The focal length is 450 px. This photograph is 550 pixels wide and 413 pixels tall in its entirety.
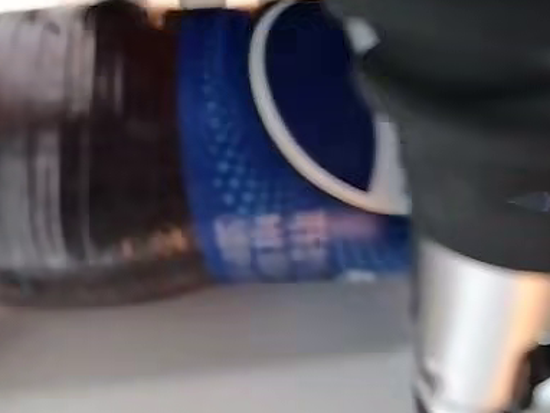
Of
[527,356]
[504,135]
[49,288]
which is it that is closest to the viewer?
[504,135]

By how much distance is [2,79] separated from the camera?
102mm

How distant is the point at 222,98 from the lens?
101 mm

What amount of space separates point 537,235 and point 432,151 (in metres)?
0.02

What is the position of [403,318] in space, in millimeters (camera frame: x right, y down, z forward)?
(41, 36, 144)

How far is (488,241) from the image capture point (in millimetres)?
68

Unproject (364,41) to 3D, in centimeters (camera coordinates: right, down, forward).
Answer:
(2.0, -3.7, 10.2)

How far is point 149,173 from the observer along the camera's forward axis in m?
0.10

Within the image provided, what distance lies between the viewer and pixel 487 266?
0.232ft

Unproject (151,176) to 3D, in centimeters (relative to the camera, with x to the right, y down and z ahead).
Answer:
(-2.8, -0.7, 10.0)

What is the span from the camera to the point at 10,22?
10.6 centimetres

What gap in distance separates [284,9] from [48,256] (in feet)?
0.26

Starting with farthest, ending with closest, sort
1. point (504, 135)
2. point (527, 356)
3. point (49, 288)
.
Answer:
point (49, 288), point (527, 356), point (504, 135)

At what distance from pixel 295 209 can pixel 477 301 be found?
0.04 meters

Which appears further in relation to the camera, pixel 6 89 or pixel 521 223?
pixel 6 89

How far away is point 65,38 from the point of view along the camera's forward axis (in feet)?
0.34

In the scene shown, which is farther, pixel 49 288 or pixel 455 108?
pixel 49 288

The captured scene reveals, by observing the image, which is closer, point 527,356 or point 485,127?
point 485,127

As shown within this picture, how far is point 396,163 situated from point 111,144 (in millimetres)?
63

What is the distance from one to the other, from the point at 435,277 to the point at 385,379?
7.2 cm

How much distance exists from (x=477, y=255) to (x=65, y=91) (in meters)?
0.09

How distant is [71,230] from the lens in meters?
0.10

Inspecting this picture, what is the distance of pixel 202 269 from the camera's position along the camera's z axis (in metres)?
0.10
